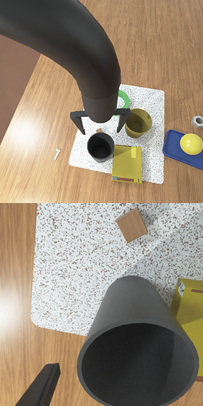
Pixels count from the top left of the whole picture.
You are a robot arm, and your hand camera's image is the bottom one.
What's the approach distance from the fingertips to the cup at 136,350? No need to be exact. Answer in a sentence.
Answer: The gripper's remaining advance to be level with the cup at 136,350 is 9 cm.
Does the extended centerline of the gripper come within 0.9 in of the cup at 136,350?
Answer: no
